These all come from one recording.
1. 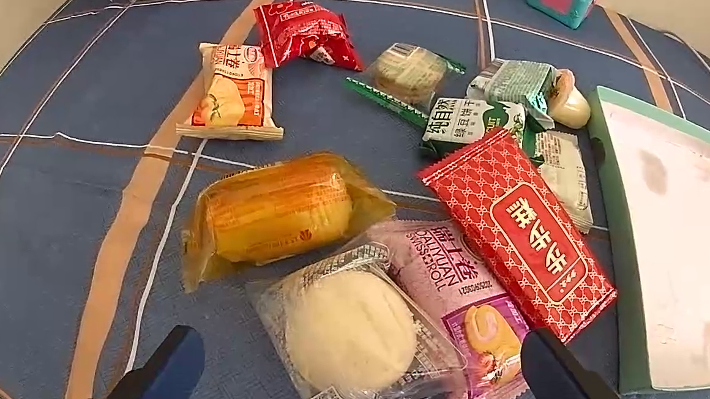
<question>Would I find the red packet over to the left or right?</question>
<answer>Right.</answer>
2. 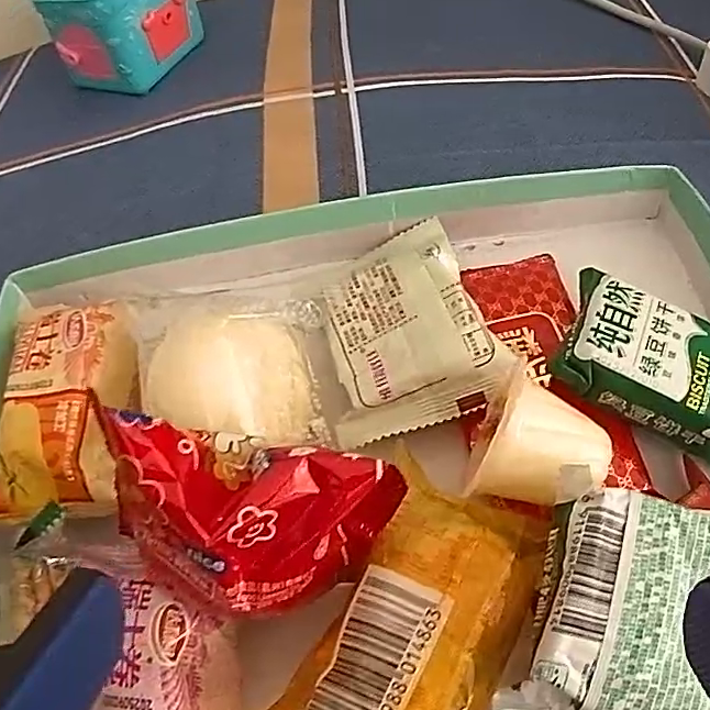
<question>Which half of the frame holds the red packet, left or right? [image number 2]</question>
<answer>Left.</answer>
